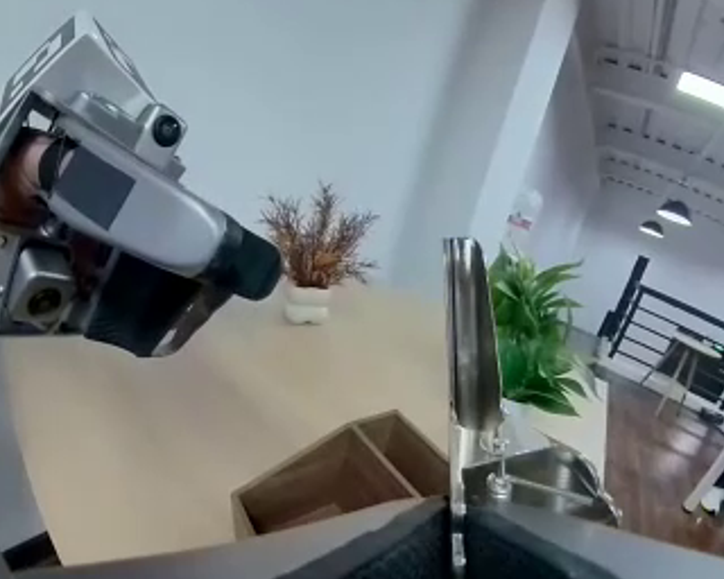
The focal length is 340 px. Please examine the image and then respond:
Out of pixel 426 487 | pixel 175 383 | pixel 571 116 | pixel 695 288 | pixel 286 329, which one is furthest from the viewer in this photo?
pixel 695 288

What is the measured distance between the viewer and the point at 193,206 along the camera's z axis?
112mm

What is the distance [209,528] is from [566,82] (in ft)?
11.42

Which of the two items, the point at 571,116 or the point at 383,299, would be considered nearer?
the point at 383,299

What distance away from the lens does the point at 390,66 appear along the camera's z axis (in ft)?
3.73

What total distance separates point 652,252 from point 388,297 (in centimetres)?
468.9

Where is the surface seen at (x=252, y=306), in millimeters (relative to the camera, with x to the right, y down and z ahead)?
(-243, 35, 774)

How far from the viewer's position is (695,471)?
1.37m

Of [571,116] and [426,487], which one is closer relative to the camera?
[426,487]

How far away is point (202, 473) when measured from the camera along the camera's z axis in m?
0.34

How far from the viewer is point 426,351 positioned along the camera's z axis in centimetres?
73.0

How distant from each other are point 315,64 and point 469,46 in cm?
86.5

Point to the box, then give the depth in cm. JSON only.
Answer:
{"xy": [333, 478], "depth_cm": 30.3}

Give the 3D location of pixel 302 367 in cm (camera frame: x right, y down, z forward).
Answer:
(-10.4, 13.0, 58.2)

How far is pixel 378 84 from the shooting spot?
3.747 ft

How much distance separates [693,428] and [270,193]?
353.0cm

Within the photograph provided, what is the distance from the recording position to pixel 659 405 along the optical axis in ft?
6.79

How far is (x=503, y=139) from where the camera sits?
1.43 meters
